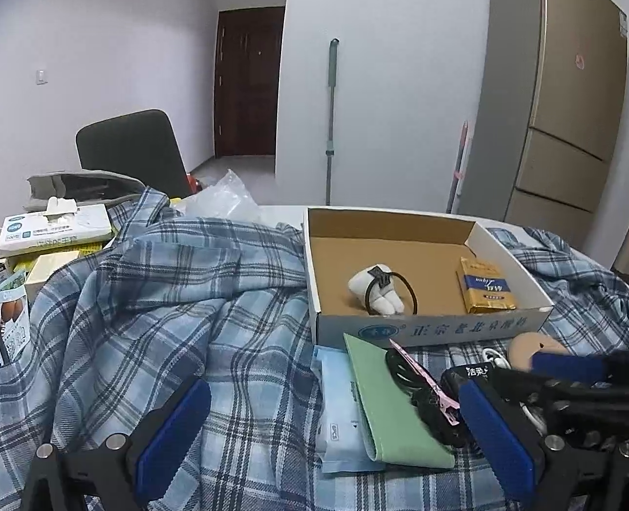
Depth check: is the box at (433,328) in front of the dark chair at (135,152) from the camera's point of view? yes
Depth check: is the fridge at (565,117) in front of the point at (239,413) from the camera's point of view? no
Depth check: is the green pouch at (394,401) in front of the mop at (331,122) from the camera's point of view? yes
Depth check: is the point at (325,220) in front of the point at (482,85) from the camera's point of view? yes
